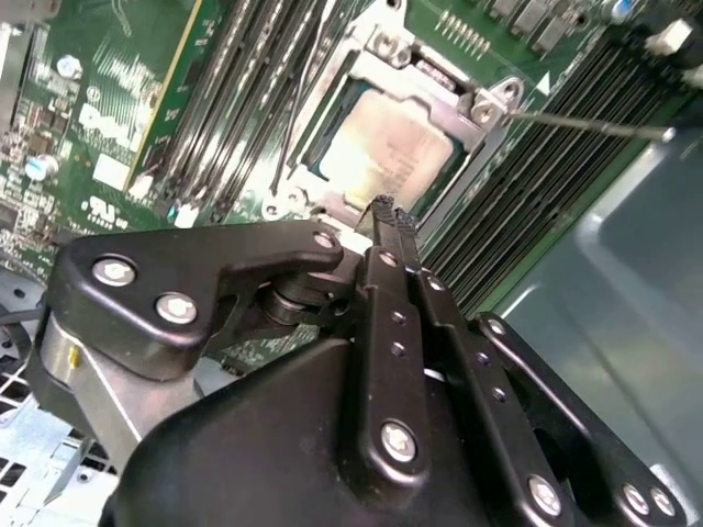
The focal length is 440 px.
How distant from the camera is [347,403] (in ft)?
0.23

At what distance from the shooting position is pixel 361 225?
0.516 ft

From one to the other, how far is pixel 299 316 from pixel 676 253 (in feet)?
0.44

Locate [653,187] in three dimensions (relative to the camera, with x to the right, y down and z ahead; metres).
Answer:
(0.122, -0.030, 0.173)

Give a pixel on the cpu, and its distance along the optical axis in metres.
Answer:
(387, 146), 0.172 metres

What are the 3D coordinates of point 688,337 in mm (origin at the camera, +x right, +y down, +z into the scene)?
(104, 23, 132)

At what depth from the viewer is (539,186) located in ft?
0.61

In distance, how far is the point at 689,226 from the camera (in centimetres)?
15.1

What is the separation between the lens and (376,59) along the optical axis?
15.7 centimetres

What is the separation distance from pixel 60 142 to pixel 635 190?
0.786 feet

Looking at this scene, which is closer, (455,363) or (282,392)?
(282,392)

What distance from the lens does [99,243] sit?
0.07 meters

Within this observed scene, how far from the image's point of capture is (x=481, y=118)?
0.556 feet

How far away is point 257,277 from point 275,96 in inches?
3.90

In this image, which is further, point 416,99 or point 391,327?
point 416,99

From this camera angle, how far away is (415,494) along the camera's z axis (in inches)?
2.39

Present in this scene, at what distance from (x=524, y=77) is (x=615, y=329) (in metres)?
0.10

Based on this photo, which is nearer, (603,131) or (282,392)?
(282,392)
